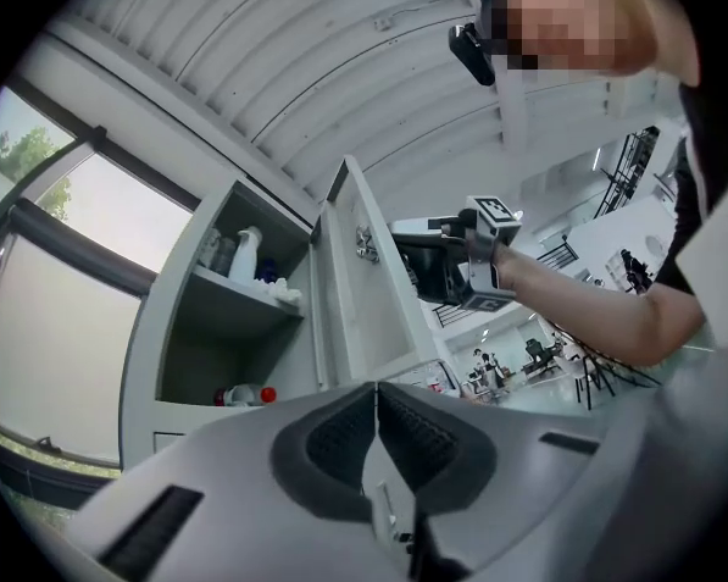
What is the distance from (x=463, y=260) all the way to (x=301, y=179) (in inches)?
60.54

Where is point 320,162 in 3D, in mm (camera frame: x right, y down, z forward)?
(-347, -988, 1240)

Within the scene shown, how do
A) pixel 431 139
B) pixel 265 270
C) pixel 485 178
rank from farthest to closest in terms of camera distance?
1. pixel 485 178
2. pixel 431 139
3. pixel 265 270

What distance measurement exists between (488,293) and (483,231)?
75mm

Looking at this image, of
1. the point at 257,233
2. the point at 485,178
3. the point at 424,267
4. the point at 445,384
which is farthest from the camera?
the point at 485,178

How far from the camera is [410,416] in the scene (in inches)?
2.94

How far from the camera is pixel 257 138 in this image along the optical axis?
0.973 meters

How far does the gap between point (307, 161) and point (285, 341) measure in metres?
1.377

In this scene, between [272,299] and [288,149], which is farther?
[288,149]

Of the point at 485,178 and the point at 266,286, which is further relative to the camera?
the point at 485,178

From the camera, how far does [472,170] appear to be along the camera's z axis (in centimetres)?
140.7

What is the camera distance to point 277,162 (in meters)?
1.162

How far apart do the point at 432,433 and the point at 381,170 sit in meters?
1.700

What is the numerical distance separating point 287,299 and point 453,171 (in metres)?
1.819

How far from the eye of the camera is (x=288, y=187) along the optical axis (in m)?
1.209

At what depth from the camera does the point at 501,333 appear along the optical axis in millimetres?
5156

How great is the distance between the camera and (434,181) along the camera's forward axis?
1497 mm

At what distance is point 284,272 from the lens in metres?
0.564

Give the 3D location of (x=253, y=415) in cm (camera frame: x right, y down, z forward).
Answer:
(-5.0, 5.5, 6.6)

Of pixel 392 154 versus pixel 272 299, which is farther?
pixel 392 154

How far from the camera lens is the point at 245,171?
99.4cm

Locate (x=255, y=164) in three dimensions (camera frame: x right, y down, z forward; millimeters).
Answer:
(-720, -829, 977)

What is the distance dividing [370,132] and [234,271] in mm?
1400
